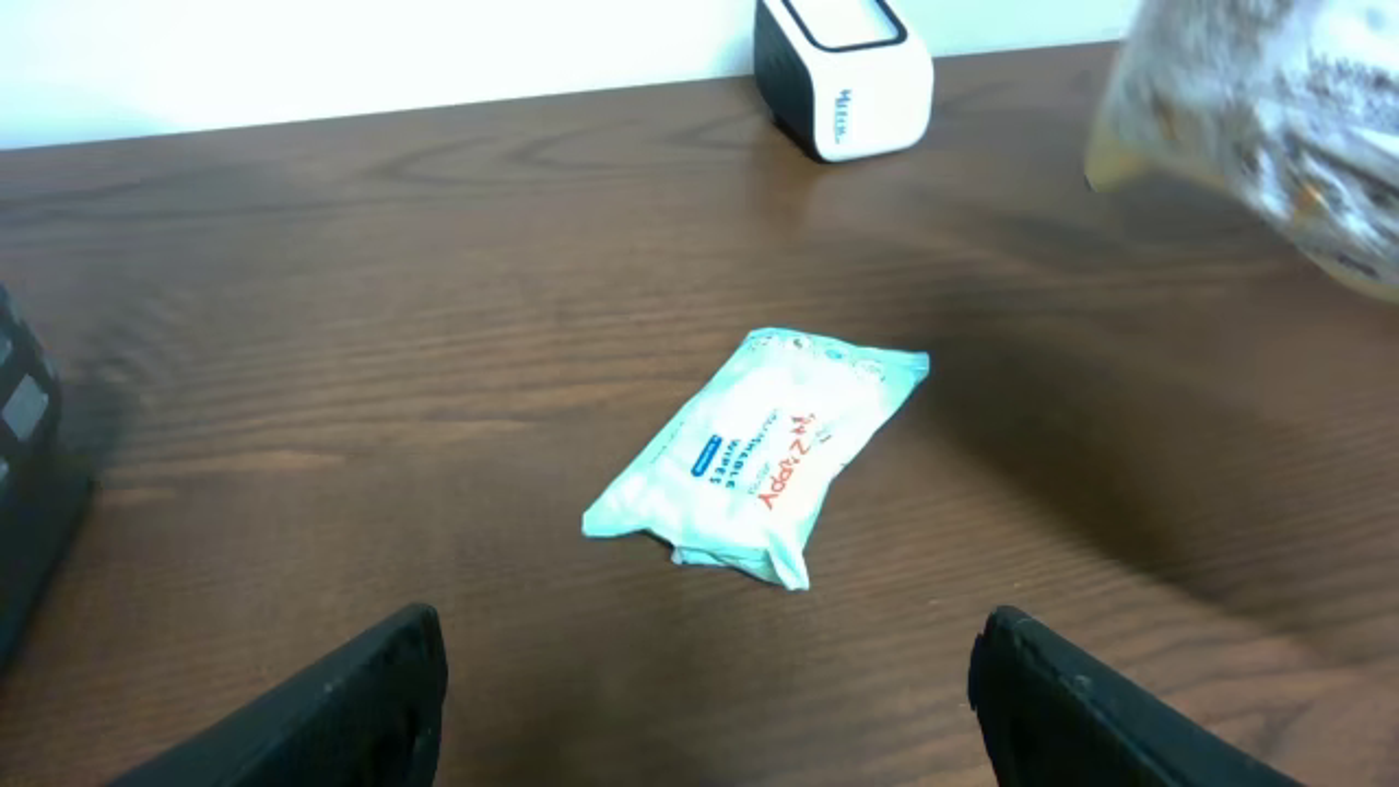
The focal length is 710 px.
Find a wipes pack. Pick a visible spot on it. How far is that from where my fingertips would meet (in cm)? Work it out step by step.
Where the fingertips would meet: at (697, 647), depth ≈ 9.5 cm
Wipes pack: at (722, 488), depth ≈ 24.5 cm
Forward = object depth - fingertip depth = 24.5 - 9.5 = 15.0 cm
Right of the fingertips ≈ 0.7 cm
Down from the fingertips ≈ -0.2 cm
Straight-line distance = √(forward² + right² + down²) = √(15.0² + 0.7² + (-0.2)²) = 15.0 cm
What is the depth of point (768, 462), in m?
0.25
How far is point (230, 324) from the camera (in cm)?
34.5
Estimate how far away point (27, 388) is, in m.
0.23
